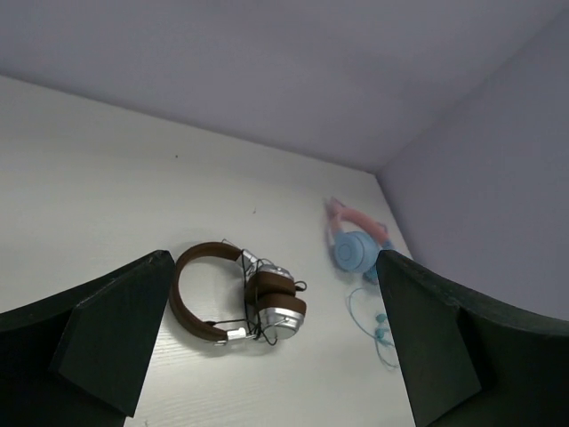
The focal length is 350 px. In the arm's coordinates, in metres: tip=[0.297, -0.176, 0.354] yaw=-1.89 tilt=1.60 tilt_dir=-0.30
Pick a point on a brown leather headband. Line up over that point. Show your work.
Brown leather headband: at (198, 328)
Going straight down, the gripper lands at: (108, 412)
Offset right in the picture ~ 0.076 m
Offset up in the picture ~ 0.103 m
Picture right, in the arm's axes = (cos(yaw), sin(yaw)) = (cos(-1.89), sin(-1.89)) = (-0.314, -0.949)
Picture up, in the arm's axes = (-sin(yaw), cos(yaw)) = (0.949, -0.314)
Move = offset right * picture right + offset up * picture up = 0.076 * (-0.314, -0.949) + 0.103 * (0.949, -0.314) = (0.074, -0.104) m
Target = tip + move = (0.297, -0.176) + (0.074, -0.104) = (0.371, -0.280) m
Distance to move = sqrt(0.074**2 + (-0.104)**2) = 0.128 m
Lined up before moving (within 0.02 m)? 0.128 >= 0.02, so no
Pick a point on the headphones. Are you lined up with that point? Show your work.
Headphones: at (269, 291)
Going straight down, the gripper lands at: (108, 412)
Offset right in the picture ~ 0.162 m
Offset up in the picture ~ 0.168 m
Picture right, in the arm's axes = (cos(yaw), sin(yaw)) = (cos(-1.89), sin(-1.89)) = (-0.314, -0.949)
Picture up, in the arm's axes = (-sin(yaw), cos(yaw)) = (0.949, -0.314)
Move = offset right * picture right + offset up * picture up = 0.162 * (-0.314, -0.949) + 0.168 * (0.949, -0.314) = (0.109, -0.206) m
Target = tip + move = (0.297, -0.176) + (0.109, -0.206) = (0.406, -0.382) m
Distance to move = sqrt(0.109**2 + (-0.206)**2) = 0.233 m
Lined up (within 0.02 m)? 0.233 >= 0.02, so no
